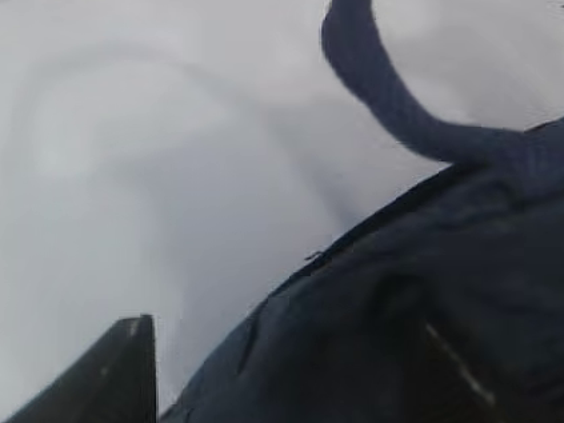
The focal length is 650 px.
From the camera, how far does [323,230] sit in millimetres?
323

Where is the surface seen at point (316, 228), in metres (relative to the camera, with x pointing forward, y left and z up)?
(0.323, -0.017, -0.009)

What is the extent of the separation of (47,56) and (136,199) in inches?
3.88

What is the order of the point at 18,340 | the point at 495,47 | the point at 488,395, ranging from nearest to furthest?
the point at 488,395
the point at 18,340
the point at 495,47

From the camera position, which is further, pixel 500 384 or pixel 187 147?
pixel 187 147

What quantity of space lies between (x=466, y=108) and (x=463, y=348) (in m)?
0.297

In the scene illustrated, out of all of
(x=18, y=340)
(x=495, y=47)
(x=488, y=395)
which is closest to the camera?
(x=488, y=395)

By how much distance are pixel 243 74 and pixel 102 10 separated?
0.290 ft

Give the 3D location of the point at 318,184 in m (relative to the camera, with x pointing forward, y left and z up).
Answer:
(0.336, -0.019, 0.014)

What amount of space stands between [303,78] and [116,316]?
171mm

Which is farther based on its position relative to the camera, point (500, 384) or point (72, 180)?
point (72, 180)

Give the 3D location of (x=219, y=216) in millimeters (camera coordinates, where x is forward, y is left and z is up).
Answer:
(316, 30, -3)

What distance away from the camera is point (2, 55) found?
1.111ft

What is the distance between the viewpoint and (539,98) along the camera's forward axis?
39.4cm

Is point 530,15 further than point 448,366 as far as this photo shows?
Yes

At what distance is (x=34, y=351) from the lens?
0.270 meters

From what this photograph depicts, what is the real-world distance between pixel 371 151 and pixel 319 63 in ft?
0.212

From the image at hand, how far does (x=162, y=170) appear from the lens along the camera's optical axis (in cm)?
32.3

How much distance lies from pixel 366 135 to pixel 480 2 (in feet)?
0.476

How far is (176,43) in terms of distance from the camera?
0.365 meters

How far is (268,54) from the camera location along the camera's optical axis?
1.229 feet

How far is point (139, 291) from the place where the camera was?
29.0 centimetres

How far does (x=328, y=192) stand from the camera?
13.16 inches
